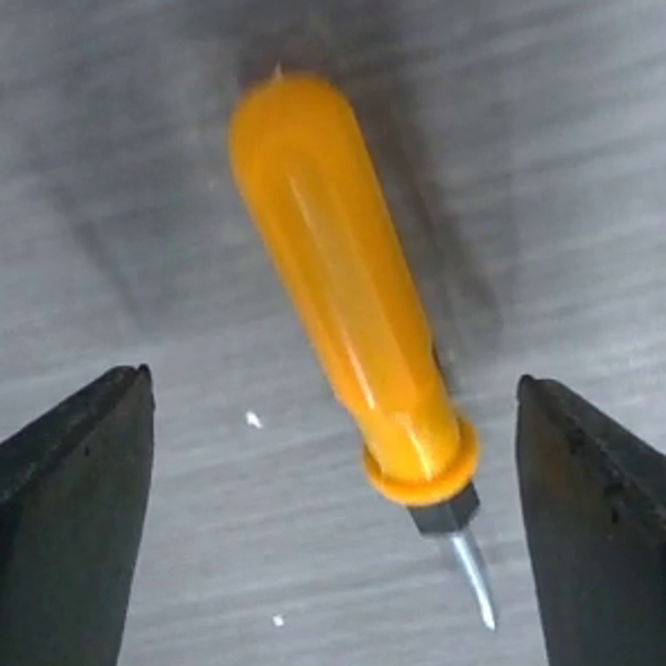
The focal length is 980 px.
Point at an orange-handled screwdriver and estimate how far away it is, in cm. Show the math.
Position in the image: (348, 296)
Opposite edges: (326, 373), (430, 329)
Apparent size = sqrt((430 - 326)^2 + (373 - 329)^2) = 113 px
Actual size: about 1.6 cm
Distance = focal length * actual size / apparent size = 980 * 1.6 / 113 = 13.9 cm
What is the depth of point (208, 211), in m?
0.139
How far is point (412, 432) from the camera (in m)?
0.150
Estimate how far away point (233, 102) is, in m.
0.127
